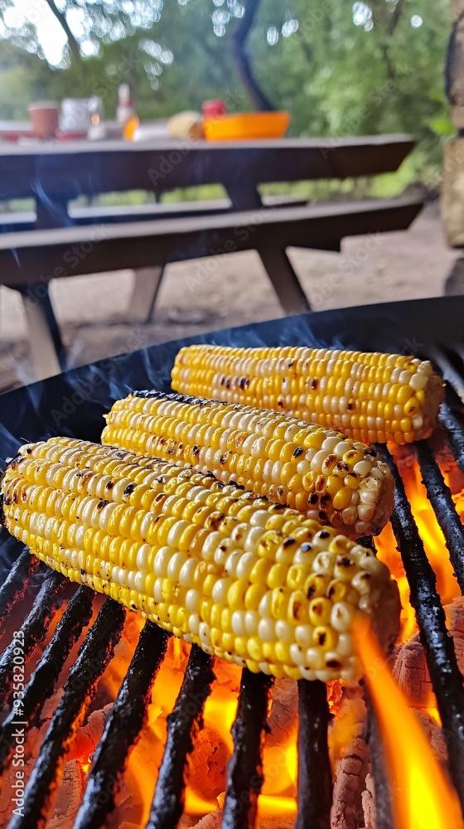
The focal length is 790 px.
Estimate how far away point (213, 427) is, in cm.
129.5
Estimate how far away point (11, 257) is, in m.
1.941
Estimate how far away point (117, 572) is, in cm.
108.0
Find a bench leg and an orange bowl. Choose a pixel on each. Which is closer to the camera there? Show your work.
Bench leg: pixel (43, 332), depth ≈ 226.5 cm
Orange bowl: pixel (247, 126), depth ≈ 312.4 cm
Depths: 226.5 < 312.4
Answer: bench leg
